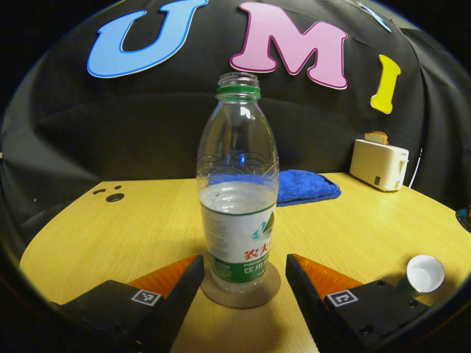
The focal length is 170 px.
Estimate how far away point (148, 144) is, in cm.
39.1
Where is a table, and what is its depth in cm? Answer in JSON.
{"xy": [359, 231], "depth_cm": 27.2}
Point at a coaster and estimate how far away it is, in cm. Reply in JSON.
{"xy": [240, 299], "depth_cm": 15.2}
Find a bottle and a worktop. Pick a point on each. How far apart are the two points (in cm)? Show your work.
Bottle: pixel (238, 198), depth ≈ 11.0 cm
Worktop: pixel (128, 237), depth ≈ 23.3 cm
Gap across the image ≈ 22.6 cm
Depth gap = 23.3 - 11.0 = 12.3 cm
Total distance = √(gap across the image² + depth gap²) = √(22.6² + 12.3²) = 25.7 cm
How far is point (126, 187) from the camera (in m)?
0.409
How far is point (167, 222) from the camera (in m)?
0.291
